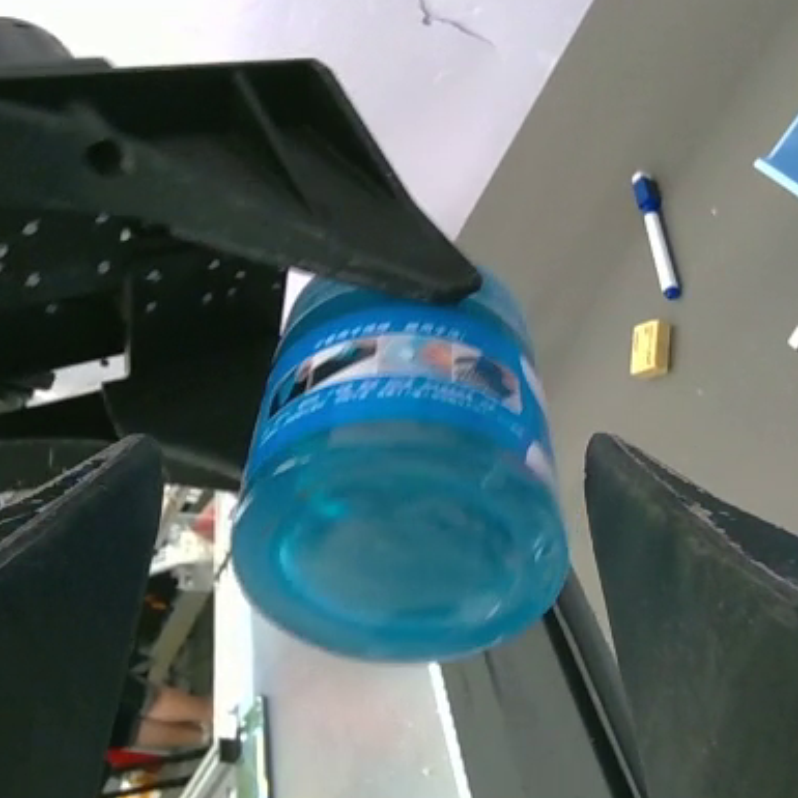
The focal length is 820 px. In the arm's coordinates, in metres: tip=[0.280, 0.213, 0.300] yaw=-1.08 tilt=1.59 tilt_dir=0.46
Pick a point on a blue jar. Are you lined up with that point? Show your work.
Blue jar: at (401, 523)
Where the gripper would land if lowered vertically: (373, 448)
Gap right in the picture: about -0.004 m
Gap up in the picture: about -0.012 m
Picture right, in the arm's axes = (cos(yaw), sin(yaw)) = (cos(-1.08), sin(-1.08)) = (0.471, -0.882)
Picture up, in the arm's axes = (-sin(yaw), cos(yaw)) = (0.882, 0.471)
Move = gap right * picture right + gap up * picture up = -0.004 * (0.471, -0.882) + (-0.012) * (0.882, 0.471) = (-0.012, -0.002) m
New position = tip + move = (0.280, 0.213) + (-0.012, -0.002) = (0.268, 0.211) m
Distance to move = sqrt((-0.012)^2 + (-0.002)^2) = 0.012 m
Lined up (within 0.02 m)? 0.012 < 0.02, so yes
